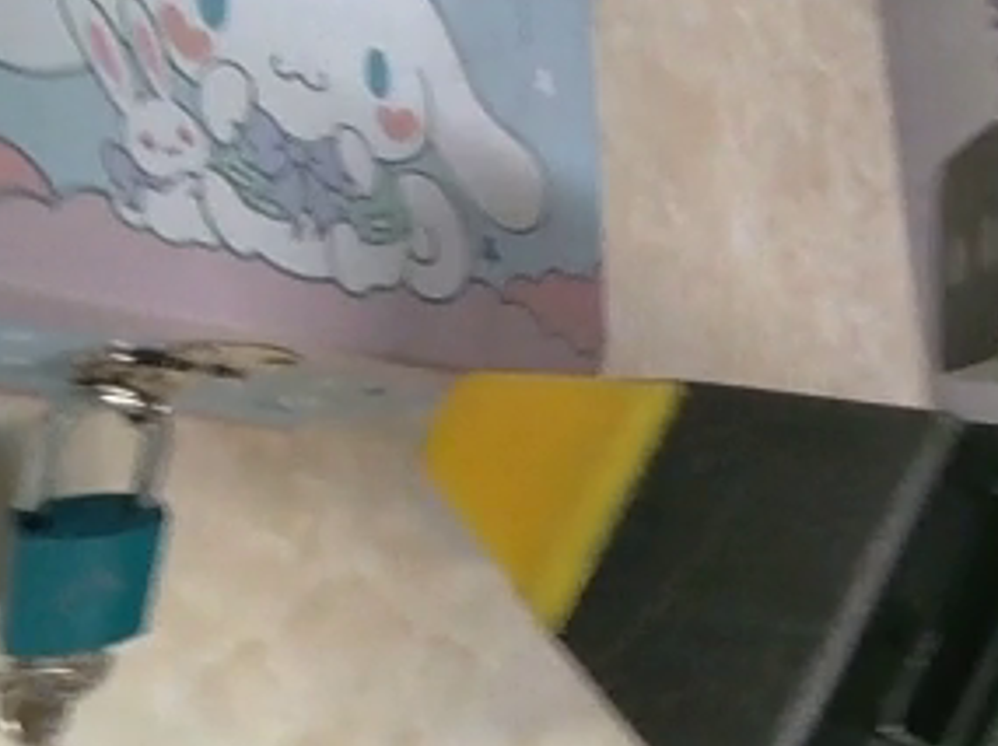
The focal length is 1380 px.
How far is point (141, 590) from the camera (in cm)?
23.0
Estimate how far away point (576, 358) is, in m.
0.252
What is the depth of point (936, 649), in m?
0.176
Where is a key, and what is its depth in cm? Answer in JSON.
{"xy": [36, 695], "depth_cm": 23.3}
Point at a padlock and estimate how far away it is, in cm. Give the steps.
Location: (85, 548)
Opposite edges: (14, 522), (166, 542)
Size in the image = sqrt((166 - 14)**2 + (542 - 522)**2) = 153 px
Physical size ~ 2.5 cm
Depth = focal length * physical size / size in the image = 1380 * 2.5 / 153 = 22.5 cm
